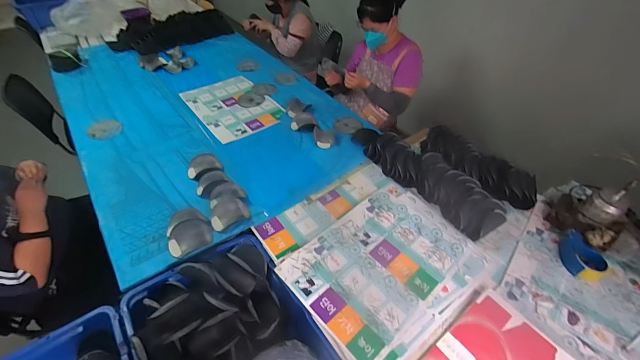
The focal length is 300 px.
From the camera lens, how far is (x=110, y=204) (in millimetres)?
1149

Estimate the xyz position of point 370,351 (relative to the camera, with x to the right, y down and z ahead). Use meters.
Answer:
(0.136, 0.457, 0.807)

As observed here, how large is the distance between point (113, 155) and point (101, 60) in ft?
3.85

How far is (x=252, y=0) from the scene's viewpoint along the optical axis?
7.525ft

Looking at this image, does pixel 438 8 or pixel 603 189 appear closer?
pixel 603 189

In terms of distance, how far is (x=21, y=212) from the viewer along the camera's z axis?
0.99 meters

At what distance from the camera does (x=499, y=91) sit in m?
1.68

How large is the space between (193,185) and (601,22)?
5.857 feet

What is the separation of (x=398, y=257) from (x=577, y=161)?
899mm

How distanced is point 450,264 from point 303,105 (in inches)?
43.71

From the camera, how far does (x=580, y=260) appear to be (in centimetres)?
103.4

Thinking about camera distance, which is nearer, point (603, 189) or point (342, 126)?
point (603, 189)

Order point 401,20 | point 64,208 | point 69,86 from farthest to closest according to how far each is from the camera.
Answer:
point 401,20, point 69,86, point 64,208

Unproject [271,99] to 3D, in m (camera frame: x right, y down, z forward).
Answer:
(-0.279, -0.469, 1.756)

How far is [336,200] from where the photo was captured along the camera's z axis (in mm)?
1182

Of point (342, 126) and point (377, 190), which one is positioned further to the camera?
point (342, 126)

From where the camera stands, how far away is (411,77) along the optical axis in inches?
68.62

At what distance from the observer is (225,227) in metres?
1.08

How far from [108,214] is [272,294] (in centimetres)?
67.9

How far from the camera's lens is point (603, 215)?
43.95 inches

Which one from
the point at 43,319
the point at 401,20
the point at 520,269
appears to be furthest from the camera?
the point at 401,20

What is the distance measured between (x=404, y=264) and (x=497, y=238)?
406 millimetres

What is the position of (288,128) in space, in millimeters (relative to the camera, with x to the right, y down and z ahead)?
(-162, -262, 1536)
